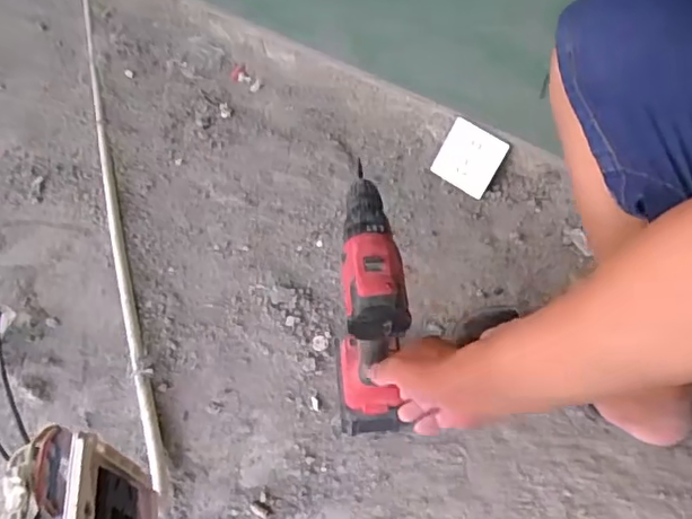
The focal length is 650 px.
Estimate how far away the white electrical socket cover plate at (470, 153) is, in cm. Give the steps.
Opposite edges: (485, 130), (454, 186)
Physical size ≈ 9.1 cm
Size in pixels = √((485 − 454)² + (186 − 130)²) = 64 px
Depth = focal length × physical size ÷ size in pixels = 650 × 9.1 ÷ 64 = 92.4 cm
